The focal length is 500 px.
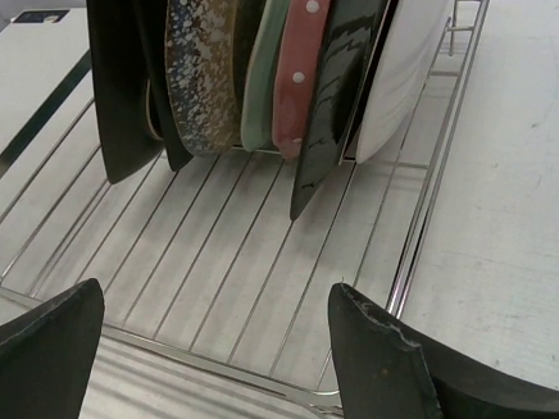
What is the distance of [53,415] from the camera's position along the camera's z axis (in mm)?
103

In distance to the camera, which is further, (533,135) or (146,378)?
(533,135)

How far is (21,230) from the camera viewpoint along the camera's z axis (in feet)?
1.564

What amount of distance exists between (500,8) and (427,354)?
52.0 cm

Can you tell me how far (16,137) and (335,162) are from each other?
0.397 metres

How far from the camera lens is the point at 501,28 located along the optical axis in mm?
504

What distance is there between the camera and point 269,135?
356 mm

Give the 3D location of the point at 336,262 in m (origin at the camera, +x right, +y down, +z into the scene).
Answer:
(0.042, 0.039, 0.377)

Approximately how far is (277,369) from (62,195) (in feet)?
0.977

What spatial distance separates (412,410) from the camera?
83 mm

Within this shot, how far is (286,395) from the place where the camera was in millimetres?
304

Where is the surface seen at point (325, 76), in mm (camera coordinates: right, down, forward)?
(26, -77, 298)

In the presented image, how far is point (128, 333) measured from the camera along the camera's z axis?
0.365 meters

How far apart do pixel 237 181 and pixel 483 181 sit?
7.91 inches

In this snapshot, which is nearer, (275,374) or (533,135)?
(275,374)

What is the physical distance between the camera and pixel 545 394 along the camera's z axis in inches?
2.96

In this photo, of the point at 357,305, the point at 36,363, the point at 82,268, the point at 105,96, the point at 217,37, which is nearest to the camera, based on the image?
the point at 36,363

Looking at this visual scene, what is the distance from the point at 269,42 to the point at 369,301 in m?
0.218

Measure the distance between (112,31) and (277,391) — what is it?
24.3 cm

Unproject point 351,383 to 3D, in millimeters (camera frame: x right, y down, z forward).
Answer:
(18, 43, 123)

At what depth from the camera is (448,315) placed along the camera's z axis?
33.1 cm

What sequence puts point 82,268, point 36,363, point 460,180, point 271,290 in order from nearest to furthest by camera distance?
point 36,363 < point 271,290 < point 460,180 < point 82,268

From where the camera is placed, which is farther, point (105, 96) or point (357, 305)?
point (105, 96)
